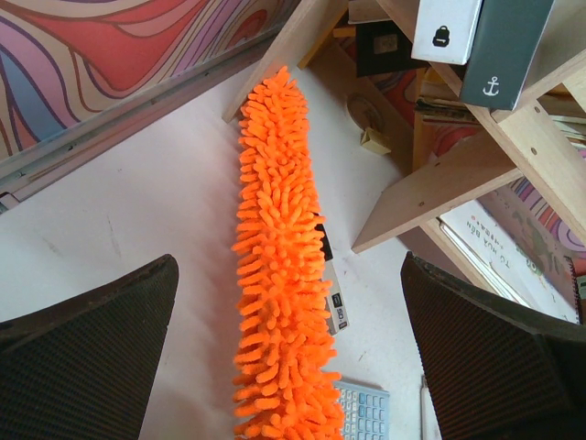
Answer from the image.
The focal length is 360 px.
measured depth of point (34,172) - 37.1 cm
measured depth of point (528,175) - 33.1 cm
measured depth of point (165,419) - 31.0 cm
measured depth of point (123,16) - 33.6 cm
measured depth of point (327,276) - 40.7 cm
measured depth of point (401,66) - 47.2 cm
